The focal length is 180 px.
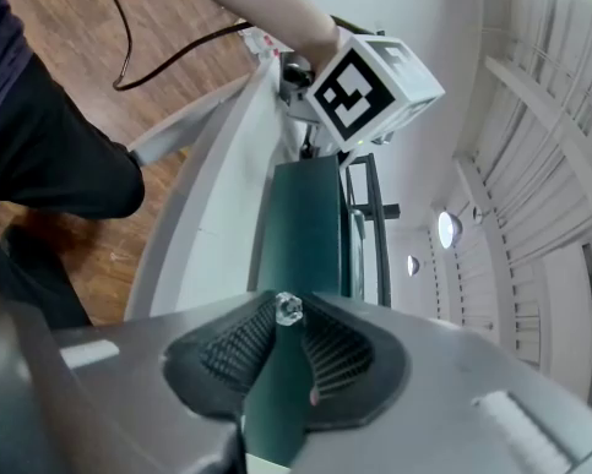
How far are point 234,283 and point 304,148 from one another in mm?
154

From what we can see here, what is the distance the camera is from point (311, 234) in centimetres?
13.7

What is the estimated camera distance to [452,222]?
178.6cm

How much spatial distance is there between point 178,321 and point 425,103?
208mm

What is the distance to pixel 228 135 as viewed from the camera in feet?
0.384

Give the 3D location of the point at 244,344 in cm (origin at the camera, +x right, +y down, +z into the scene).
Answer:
(-2.4, 5.2, 8.2)

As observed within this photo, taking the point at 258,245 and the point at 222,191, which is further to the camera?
the point at 258,245

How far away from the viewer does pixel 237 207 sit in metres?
0.119

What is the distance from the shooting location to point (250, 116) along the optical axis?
0.130 metres

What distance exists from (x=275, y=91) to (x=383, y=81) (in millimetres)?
134

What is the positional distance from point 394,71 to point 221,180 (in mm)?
134

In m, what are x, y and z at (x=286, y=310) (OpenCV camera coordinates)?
(-0.006, 0.048, 0.119)

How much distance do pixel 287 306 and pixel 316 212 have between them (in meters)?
0.070

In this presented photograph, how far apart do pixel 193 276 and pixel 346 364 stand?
0.269ft

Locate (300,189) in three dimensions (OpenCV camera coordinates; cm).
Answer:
(0.4, -3.8, 14.6)

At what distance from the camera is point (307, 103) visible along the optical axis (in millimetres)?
144

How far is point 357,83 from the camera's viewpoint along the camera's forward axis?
0.096 m

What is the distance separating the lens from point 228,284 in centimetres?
11.0

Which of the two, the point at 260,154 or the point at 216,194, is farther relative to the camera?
the point at 260,154

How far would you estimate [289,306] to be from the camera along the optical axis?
11.9 centimetres

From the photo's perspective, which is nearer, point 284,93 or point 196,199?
point 196,199
